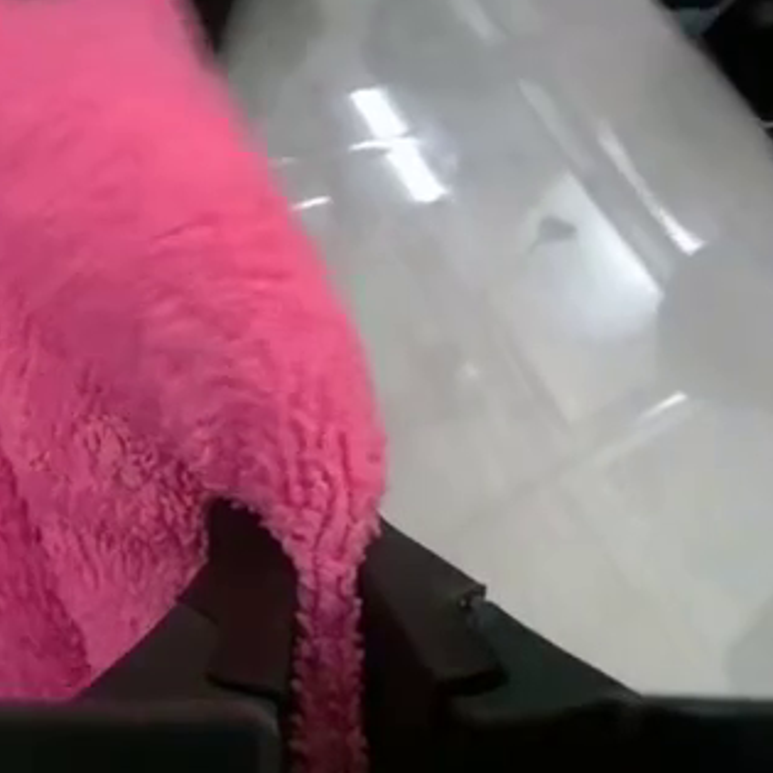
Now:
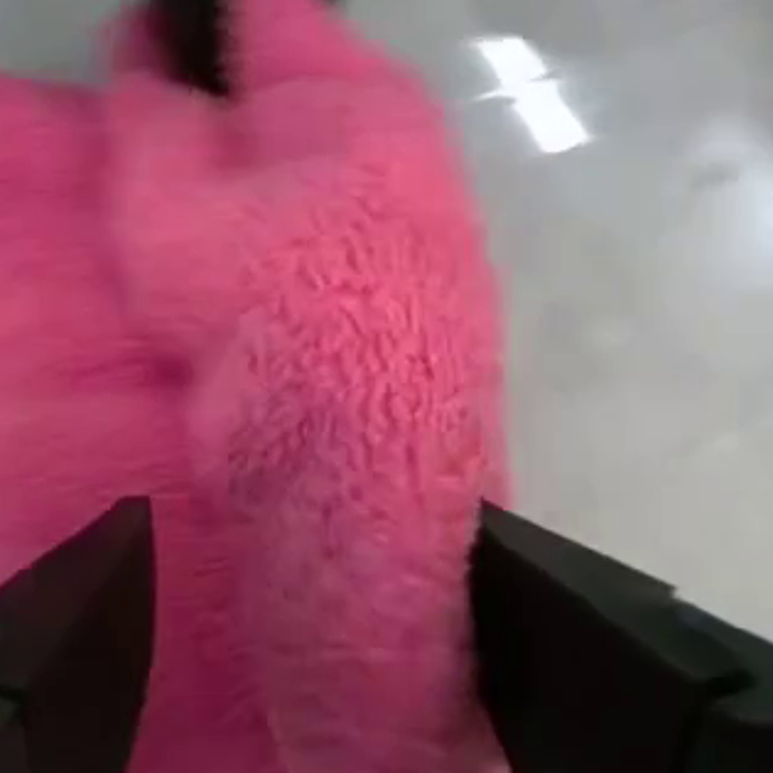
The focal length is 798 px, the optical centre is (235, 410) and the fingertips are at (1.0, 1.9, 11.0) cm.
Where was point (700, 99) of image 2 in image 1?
[546, 159]
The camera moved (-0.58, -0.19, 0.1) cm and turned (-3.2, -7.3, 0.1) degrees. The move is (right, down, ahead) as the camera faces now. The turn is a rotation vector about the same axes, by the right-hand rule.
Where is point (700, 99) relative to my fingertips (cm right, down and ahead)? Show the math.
Same point in image 1: (546, 159)
Lens distortion: small, but the parallax is too slight for a reliable depth
Depth by eye ~ 21.1 cm
Right of the camera ~ 12.5 cm
Down from the camera ~ -8.3 cm
From the fingertips = (right, down, depth) - fingertips = (12.5, -8.3, 21.1) - (1.0, 1.9, 11.0) = (11.5, -10.2, 10.1) cm
Between the fingers? no
